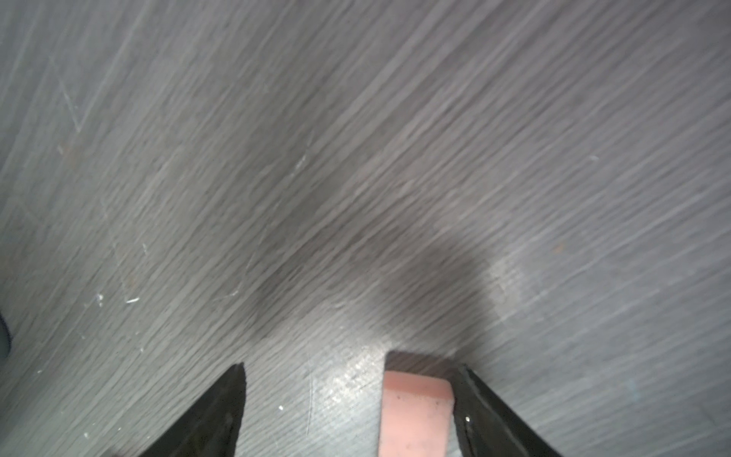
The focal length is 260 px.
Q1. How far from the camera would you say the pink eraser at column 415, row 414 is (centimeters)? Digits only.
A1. 9.0

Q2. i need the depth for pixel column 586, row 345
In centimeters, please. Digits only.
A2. 8.2

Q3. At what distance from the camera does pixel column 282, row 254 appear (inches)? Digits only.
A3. 3.8

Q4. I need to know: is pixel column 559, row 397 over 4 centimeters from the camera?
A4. yep

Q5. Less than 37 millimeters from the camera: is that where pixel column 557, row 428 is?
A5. nope

